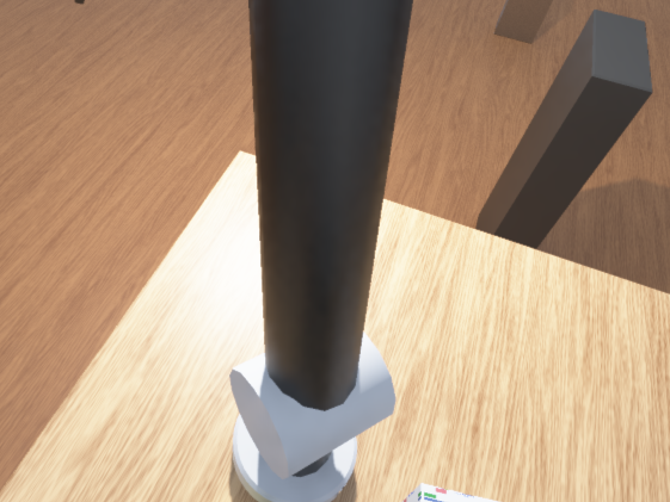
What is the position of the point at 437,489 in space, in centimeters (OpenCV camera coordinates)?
(9.2, 21.9, 49.8)

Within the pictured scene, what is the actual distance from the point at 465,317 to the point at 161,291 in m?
0.395

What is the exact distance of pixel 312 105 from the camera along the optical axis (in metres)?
0.238

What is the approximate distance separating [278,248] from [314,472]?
307mm

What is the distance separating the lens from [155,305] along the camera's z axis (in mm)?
643

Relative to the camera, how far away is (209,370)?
1.978 ft

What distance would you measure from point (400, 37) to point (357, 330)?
196 mm

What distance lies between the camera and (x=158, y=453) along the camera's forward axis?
0.534 metres

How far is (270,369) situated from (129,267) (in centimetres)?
134.5

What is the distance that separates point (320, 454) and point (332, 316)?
5.81 inches

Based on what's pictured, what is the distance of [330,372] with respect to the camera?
1.229ft

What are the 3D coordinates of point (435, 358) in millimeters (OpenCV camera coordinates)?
(121, 132, 669)

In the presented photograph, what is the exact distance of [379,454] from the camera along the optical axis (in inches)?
22.81

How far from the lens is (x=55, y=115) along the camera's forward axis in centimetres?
198.8

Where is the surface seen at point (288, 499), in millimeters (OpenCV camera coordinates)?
(-45, 236, 500)

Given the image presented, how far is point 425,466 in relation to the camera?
581 millimetres

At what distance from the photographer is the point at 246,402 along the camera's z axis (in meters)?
0.434
